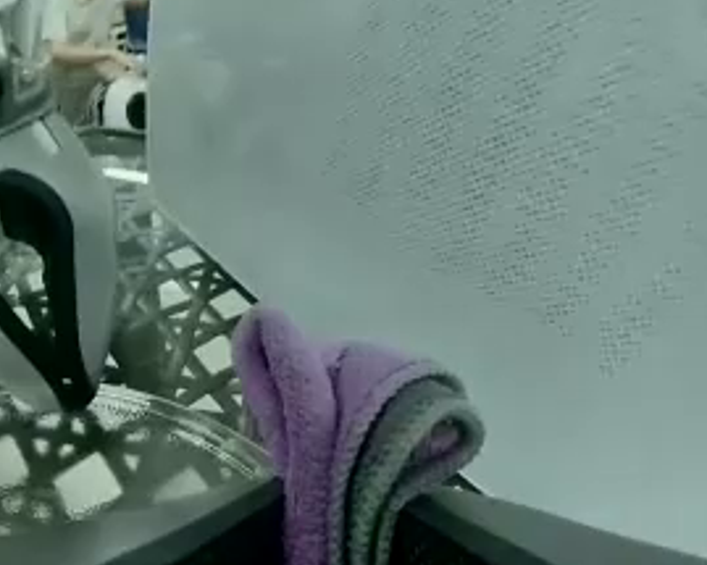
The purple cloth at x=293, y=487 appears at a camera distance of 8.7cm.
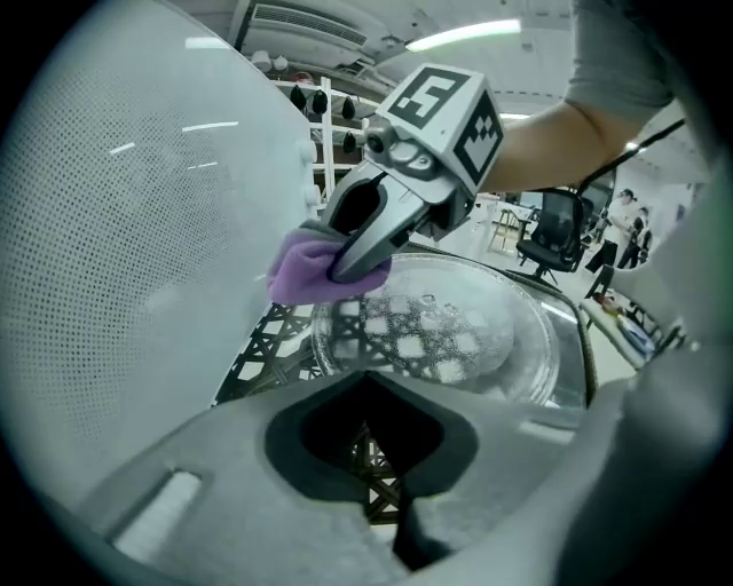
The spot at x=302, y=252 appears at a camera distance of 12.1cm.
